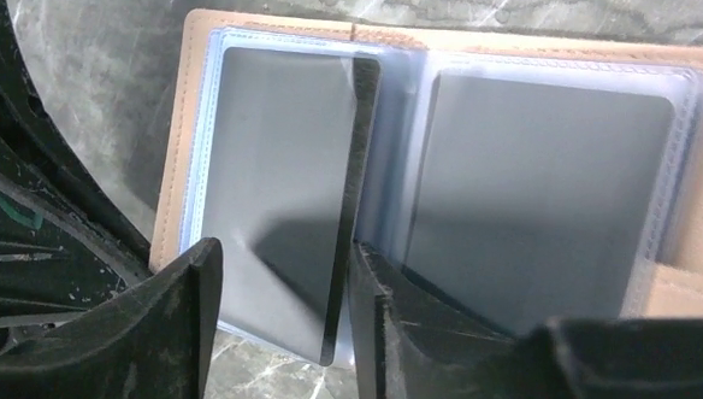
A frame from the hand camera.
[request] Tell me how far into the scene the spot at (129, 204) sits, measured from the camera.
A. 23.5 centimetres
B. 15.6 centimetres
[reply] A.
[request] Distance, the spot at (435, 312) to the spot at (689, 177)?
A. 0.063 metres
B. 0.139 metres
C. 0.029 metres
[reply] A.
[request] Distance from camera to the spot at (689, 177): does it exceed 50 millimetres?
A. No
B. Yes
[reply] B.
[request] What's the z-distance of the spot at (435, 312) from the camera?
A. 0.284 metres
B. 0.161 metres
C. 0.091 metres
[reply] C.
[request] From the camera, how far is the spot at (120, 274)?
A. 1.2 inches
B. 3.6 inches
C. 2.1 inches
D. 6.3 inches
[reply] D.
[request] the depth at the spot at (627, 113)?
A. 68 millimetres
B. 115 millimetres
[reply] B.
